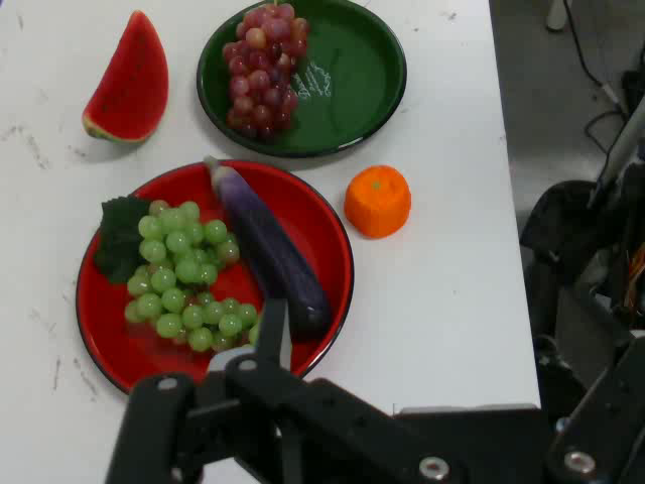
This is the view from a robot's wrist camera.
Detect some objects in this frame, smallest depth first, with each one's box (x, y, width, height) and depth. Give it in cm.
1. green grape bunch: [124, 200, 135, 153]; 51.8 cm
2. purple eggplant: [205, 157, 127, 183]; 52.2 cm
3. red plate: [77, 161, 277, 231]; 52.6 cm
4. orange fruit: [345, 165, 66, 73]; 54.8 cm
5. red watermelon slice: [83, 11, 86, 131]; 59.9 cm
6. red grape bunch: [223, 3, 86, 137]; 62.3 cm
7. green plate: [197, 0, 210, 157]; 66.4 cm

